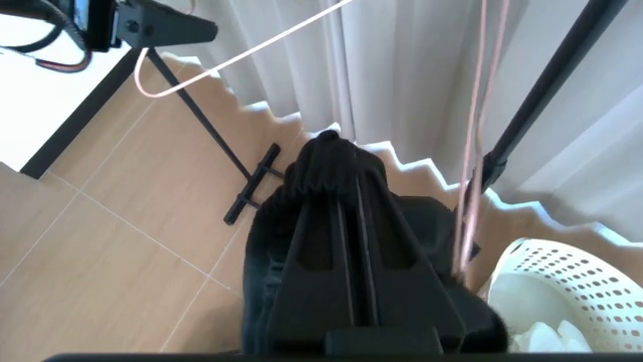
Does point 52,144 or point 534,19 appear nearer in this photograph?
point 534,19

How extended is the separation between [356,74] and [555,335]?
35.83 inches

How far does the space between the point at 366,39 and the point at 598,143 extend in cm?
65.1

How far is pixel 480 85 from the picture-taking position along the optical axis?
821 mm

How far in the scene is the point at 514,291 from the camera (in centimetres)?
105.7

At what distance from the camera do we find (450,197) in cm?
127.6

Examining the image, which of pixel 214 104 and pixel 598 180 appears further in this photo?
pixel 214 104

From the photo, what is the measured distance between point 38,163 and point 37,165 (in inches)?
0.42

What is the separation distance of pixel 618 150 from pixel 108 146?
1.983m

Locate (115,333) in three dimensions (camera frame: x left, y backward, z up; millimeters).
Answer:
(786, -1236, -576)

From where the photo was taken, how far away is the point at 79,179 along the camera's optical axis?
61.26 inches

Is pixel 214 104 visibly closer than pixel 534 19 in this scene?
No

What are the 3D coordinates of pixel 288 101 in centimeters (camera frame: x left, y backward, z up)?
(13.9, -142.4, 35.4)

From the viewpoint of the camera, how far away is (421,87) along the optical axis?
0.944 meters

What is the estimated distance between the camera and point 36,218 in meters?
1.488

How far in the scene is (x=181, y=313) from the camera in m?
1.240

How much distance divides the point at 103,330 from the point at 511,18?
63.97 inches

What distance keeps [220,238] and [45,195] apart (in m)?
0.931

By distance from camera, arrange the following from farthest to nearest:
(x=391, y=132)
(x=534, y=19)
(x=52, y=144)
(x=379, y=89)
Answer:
1. (x=52, y=144)
2. (x=391, y=132)
3. (x=379, y=89)
4. (x=534, y=19)

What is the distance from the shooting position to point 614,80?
2.164ft

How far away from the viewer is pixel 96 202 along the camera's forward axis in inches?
58.68

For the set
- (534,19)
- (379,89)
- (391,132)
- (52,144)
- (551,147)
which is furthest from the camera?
(52,144)

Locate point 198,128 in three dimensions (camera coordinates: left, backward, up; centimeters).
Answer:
(60.1, -160.2, 26.6)
